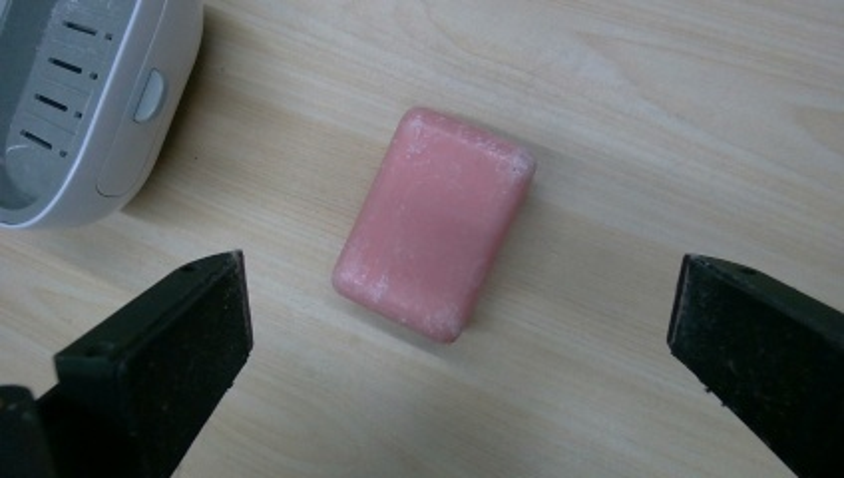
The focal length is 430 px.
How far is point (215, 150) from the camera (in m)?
0.198
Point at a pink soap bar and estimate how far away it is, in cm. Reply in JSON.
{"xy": [432, 220], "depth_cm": 15.4}
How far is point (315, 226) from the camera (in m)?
0.190
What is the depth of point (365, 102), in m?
0.188
